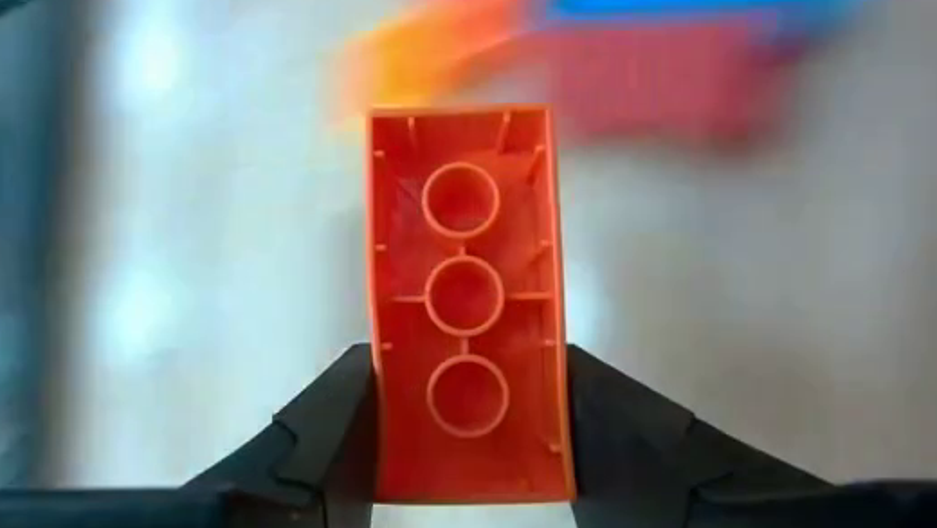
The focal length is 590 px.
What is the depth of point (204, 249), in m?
0.267
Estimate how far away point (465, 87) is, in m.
0.184
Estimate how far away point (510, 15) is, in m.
0.178
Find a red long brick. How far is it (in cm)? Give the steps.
Pixel: (467, 334)
Endpoints: (461, 109), (475, 502)
Size in pixels = √((475 - 461)² + (502 - 109)²) = 393 px
Actual size ≈ 6.4 cm
Depth = focal length × actual size / size in pixels = 590 × 6.4 / 393 = 9.6 cm
